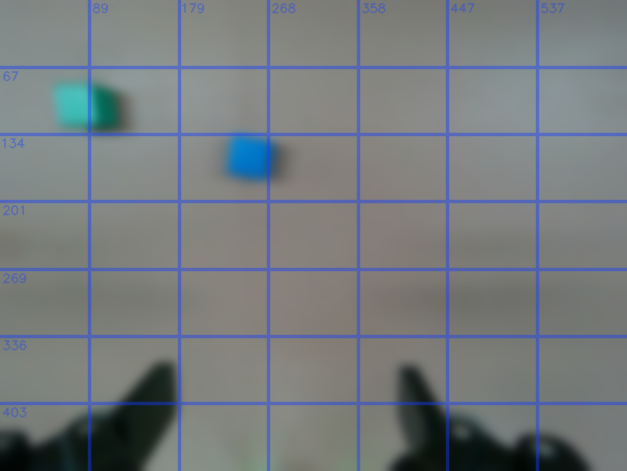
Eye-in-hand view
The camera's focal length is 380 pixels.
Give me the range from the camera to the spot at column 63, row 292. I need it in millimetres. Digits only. 571
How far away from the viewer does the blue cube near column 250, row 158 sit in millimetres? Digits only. 475
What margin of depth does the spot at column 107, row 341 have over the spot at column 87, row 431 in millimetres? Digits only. 484
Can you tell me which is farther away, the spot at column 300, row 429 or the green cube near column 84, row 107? spot at column 300, row 429
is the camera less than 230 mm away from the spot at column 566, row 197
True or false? false
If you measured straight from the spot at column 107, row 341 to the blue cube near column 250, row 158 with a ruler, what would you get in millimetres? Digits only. 375
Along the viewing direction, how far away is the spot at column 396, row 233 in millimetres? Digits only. 542
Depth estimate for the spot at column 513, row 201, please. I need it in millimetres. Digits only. 529
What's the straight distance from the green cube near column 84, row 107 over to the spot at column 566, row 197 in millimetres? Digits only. 648
